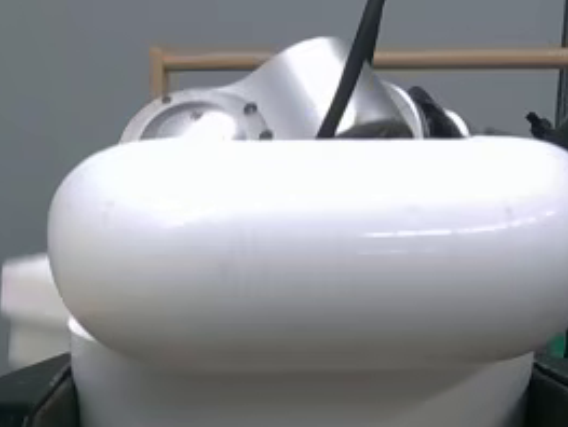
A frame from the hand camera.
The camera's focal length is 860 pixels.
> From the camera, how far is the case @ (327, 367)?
It's 80 mm away.
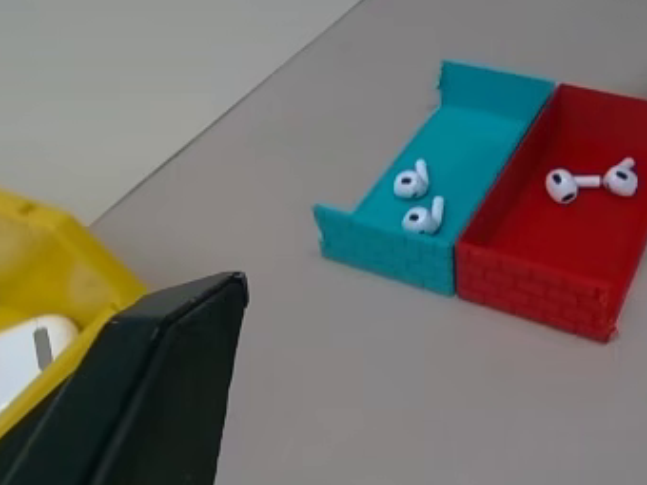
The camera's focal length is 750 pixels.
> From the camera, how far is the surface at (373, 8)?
It's 566 mm away.
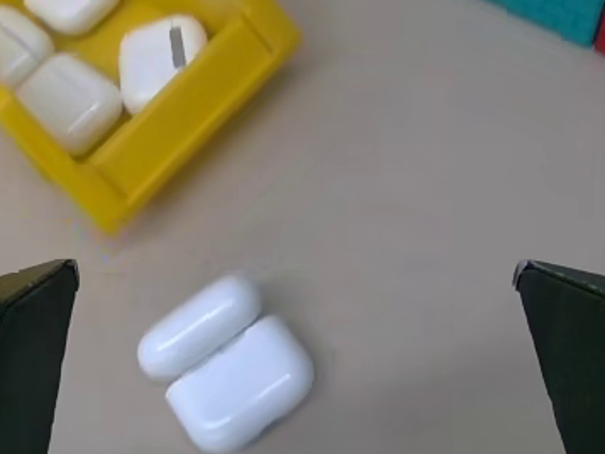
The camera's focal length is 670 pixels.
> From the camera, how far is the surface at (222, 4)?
It's 268 mm away.
